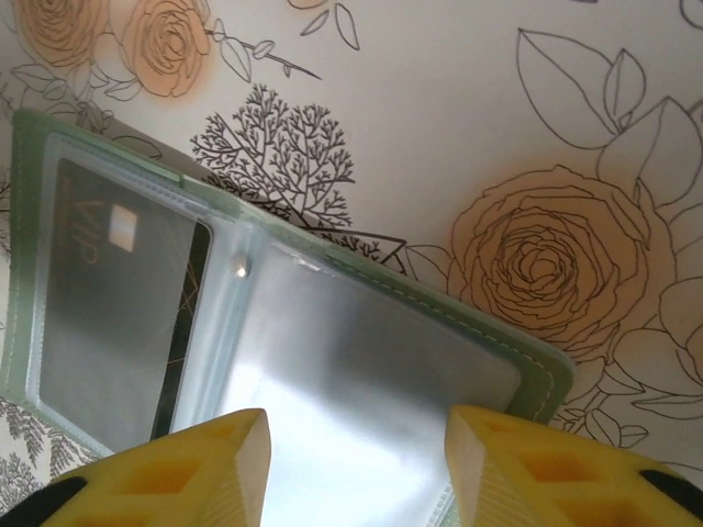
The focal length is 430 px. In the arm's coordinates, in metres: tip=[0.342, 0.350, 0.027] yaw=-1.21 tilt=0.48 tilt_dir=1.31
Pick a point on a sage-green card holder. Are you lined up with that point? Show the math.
Sage-green card holder: pixel (171, 307)
Spot straight below the gripper: (377, 403)
Error right in the image: about -0.060 m
Error up in the image: about 0.019 m
Image right, in the arm's axes = (cos(yaw), sin(yaw)) = (cos(-1.21), sin(-1.21)) = (0.353, -0.936)
Image up, in the arm's axes = (-sin(yaw), cos(yaw)) = (0.936, 0.353)
Move = error right * image right + error up * image up = -0.060 * (0.353, -0.936) + 0.019 * (0.936, 0.353) = (-0.003, 0.063) m
Goal = tip + move = (0.342, 0.350) + (-0.003, 0.063) = (0.339, 0.413) m
Distance to move = sqrt((-0.003)^2 + 0.063^2) = 0.063 m
Lined up (within 0.02 m)? 0.063 >= 0.02, so no
